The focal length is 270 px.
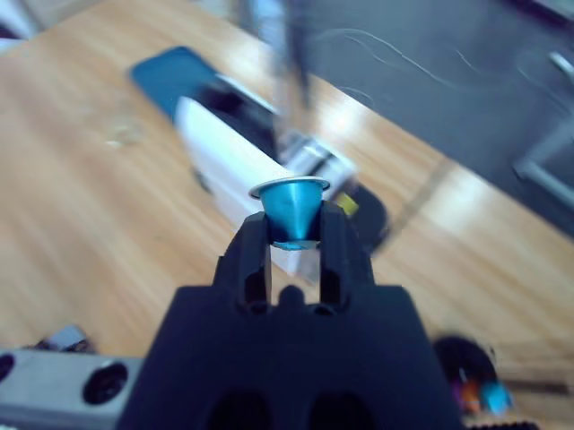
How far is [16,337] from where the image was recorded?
37.4cm

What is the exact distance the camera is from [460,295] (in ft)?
1.46

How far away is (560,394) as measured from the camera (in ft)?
1.27

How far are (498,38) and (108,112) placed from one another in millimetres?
2892

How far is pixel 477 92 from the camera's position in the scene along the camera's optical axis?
1805 mm

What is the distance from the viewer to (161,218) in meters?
0.47

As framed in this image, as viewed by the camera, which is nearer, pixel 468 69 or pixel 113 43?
pixel 113 43

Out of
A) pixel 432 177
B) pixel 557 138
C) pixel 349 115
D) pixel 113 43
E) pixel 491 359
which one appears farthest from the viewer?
pixel 557 138

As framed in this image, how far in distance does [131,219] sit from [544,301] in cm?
72.9

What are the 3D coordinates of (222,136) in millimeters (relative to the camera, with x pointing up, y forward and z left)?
(98, 290, 77)

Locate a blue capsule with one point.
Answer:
[289, 202]

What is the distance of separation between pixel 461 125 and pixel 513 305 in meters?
1.60

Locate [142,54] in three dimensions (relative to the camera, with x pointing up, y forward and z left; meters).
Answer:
(0.427, 0.649, 0.374)

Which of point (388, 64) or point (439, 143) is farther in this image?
point (388, 64)

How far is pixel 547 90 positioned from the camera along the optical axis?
187.1 centimetres

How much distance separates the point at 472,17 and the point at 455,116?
4.277ft

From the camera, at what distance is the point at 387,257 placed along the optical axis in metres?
0.46

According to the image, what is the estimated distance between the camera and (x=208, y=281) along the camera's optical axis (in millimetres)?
428

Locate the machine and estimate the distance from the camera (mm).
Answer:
(229, 161), 300 mm
